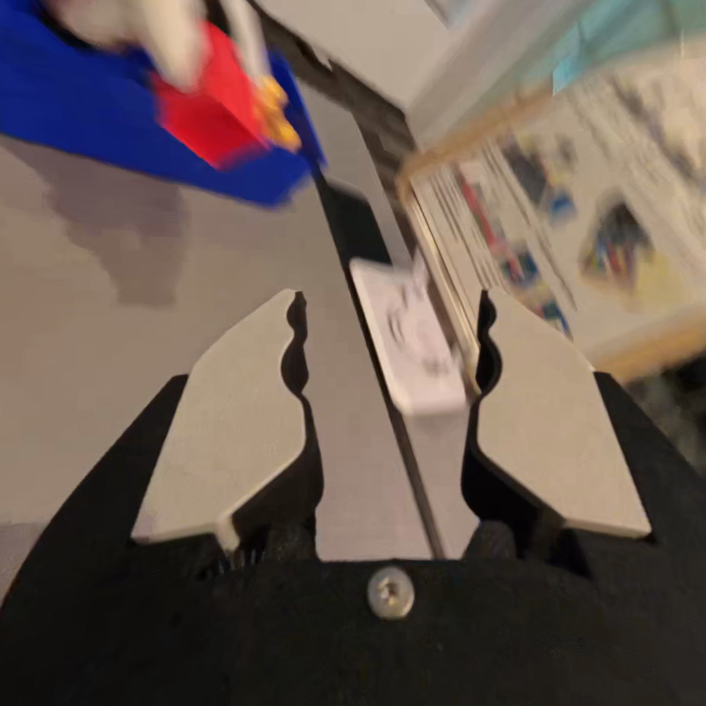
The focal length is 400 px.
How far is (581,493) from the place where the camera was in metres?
0.07

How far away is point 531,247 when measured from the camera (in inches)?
15.70

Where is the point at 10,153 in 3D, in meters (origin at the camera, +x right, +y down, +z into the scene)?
(-0.284, -0.170, 0.354)

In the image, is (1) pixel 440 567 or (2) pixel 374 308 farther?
(2) pixel 374 308

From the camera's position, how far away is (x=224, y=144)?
0.618 feet

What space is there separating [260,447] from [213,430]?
0.01 metres

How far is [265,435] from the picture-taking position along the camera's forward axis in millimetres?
80

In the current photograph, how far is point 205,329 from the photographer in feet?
1.29

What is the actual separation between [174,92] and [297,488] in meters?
0.18

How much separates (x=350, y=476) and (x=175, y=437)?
14.03 inches

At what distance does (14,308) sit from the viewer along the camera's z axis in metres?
0.31

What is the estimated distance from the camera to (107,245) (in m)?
0.37

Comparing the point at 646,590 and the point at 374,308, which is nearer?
the point at 646,590

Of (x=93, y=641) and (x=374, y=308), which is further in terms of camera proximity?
(x=374, y=308)

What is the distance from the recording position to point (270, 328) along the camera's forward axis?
110 mm

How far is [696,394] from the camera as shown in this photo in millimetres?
4457

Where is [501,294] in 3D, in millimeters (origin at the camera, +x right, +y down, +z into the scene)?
(46, -19, 117)

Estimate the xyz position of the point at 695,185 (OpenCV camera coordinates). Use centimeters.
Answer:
(33.2, -16.3, 33.8)

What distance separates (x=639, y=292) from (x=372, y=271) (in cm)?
35.5

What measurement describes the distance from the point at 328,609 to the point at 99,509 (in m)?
0.04

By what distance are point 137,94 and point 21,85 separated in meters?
0.08
